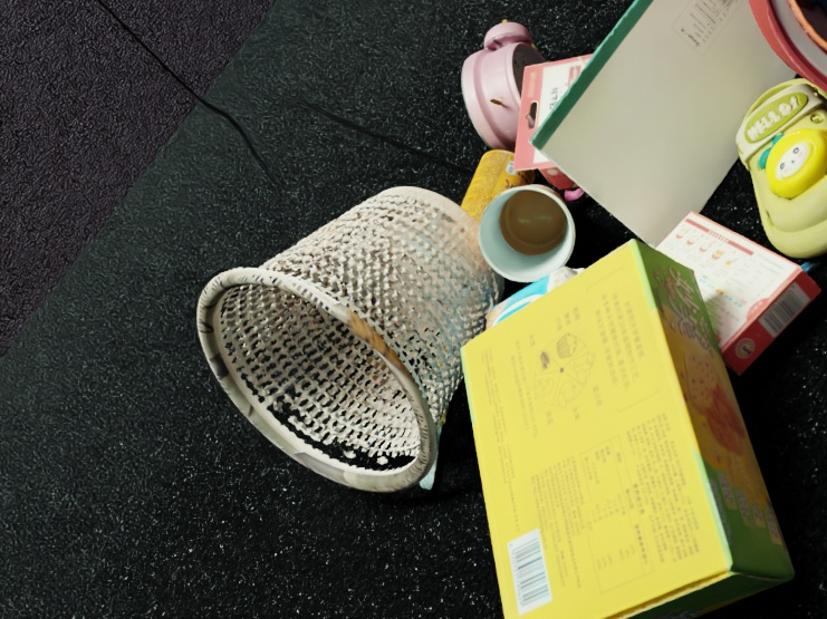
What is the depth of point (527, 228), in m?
0.842
